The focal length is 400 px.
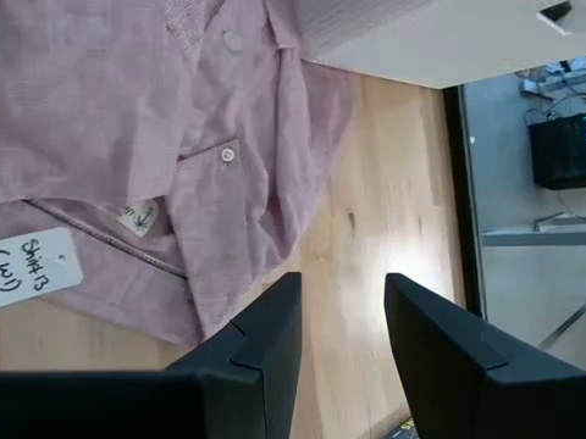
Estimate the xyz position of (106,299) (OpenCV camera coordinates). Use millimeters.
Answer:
(-113, 49, 243)

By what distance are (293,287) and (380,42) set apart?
280mm

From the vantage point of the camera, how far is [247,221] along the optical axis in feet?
0.95

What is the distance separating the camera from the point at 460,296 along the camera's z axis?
0.52 metres

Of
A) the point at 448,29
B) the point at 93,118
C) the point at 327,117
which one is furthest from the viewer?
the point at 327,117

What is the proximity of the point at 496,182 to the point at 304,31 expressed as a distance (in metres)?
2.52

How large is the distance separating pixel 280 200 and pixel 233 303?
0.08 metres

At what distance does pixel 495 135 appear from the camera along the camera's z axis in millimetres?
2528

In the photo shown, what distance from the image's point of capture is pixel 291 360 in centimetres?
8.3

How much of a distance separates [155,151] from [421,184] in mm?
338

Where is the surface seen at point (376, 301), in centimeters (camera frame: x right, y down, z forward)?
(8.6, 8.5, 40.5)

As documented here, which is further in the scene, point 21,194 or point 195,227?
point 195,227

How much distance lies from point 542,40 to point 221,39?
0.28 metres

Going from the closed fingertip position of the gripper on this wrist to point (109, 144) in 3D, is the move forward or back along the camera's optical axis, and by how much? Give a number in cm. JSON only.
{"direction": "forward", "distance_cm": 9.8}

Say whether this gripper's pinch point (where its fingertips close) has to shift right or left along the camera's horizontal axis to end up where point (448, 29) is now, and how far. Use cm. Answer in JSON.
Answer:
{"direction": "right", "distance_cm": 10.5}

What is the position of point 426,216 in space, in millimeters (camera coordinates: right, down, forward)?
(162, -4, 473)

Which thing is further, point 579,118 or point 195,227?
point 579,118

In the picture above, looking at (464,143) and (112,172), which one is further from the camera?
(464,143)

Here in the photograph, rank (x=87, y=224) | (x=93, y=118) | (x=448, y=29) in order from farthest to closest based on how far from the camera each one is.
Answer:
1. (x=448, y=29)
2. (x=87, y=224)
3. (x=93, y=118)

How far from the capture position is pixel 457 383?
0.06 m

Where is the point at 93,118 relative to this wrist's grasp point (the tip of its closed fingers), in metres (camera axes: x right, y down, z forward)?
(-0.114, -0.069, 0.091)

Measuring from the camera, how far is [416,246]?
1.495ft

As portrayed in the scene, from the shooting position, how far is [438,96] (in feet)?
1.66

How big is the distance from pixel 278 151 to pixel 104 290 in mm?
157

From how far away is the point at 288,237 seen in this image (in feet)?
0.99

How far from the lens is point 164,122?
223 mm

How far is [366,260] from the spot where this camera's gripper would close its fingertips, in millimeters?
298
